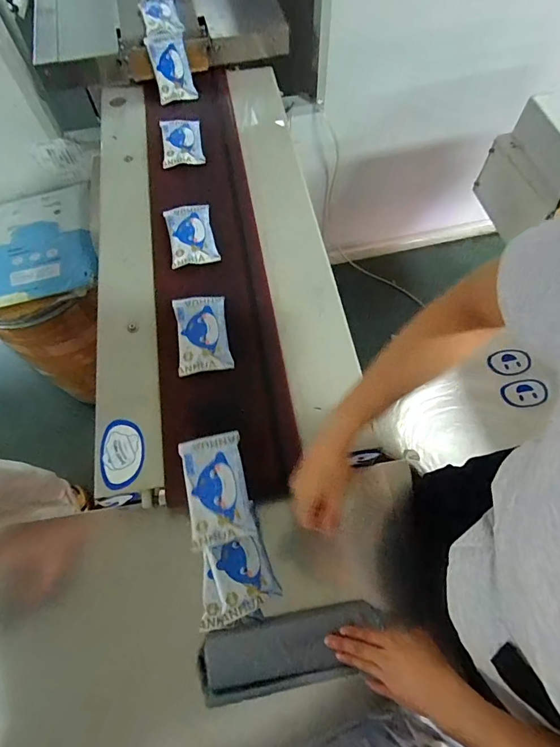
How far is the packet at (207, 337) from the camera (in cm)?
65.6
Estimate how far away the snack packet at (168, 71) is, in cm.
93.3
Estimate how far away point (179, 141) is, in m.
0.859
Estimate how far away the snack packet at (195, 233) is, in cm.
74.6
